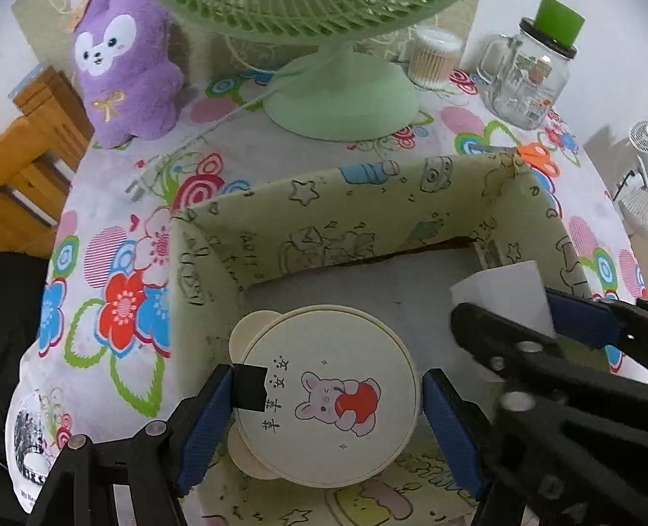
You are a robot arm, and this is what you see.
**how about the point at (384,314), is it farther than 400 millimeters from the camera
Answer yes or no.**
no

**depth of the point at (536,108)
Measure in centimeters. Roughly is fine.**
25 centimeters

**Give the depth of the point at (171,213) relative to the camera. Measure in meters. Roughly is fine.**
0.25 meters

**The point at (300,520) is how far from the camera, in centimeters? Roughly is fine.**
9 centimeters

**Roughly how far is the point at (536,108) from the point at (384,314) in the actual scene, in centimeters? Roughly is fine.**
32 centimeters

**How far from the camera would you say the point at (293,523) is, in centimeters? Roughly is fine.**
8 centimeters

